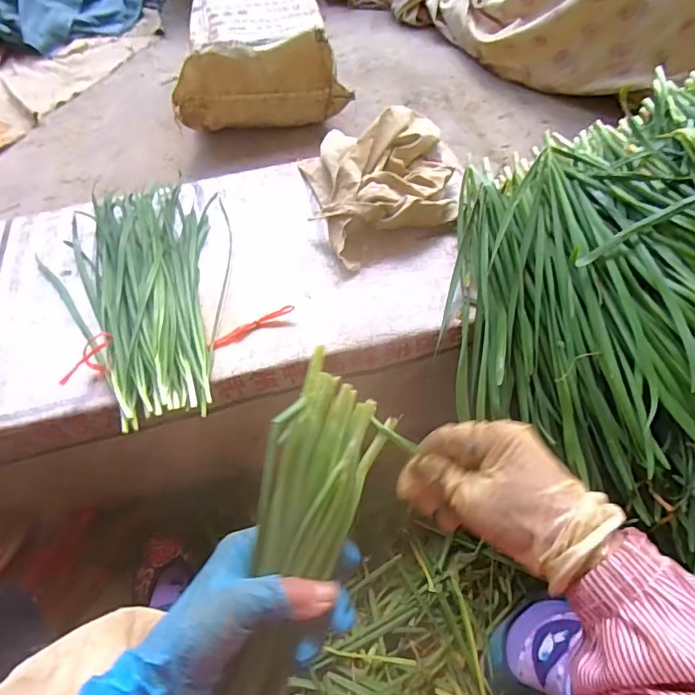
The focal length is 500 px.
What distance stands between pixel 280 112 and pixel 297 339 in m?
0.794

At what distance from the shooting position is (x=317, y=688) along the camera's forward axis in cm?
55.1

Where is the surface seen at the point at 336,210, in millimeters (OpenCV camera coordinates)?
(-13, -161, 591)

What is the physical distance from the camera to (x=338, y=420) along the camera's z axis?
313 millimetres

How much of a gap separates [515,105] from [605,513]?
1.183m

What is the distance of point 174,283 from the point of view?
1.872ft

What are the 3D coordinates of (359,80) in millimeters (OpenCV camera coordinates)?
(31, -684, 1290)

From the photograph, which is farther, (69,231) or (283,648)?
(69,231)

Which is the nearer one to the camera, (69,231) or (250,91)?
(69,231)

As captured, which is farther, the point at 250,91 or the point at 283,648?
the point at 250,91

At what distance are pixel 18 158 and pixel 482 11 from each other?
3.988 feet

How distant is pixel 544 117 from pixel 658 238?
815 mm

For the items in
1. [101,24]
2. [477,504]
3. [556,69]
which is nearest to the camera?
[477,504]

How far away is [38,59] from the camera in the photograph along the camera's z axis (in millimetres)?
1436

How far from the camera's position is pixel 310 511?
29.6cm

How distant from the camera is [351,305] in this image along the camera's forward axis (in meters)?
0.562

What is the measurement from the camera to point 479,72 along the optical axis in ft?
4.240

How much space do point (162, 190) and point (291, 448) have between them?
521mm

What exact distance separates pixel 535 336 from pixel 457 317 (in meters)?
0.084

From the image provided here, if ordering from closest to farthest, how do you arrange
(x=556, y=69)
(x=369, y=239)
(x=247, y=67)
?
(x=369, y=239), (x=247, y=67), (x=556, y=69)

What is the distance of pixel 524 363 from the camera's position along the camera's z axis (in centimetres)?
50.9

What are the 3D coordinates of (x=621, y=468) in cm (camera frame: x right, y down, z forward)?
(24.2, 10.7, 44.4)

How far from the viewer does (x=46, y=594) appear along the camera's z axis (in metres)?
0.632
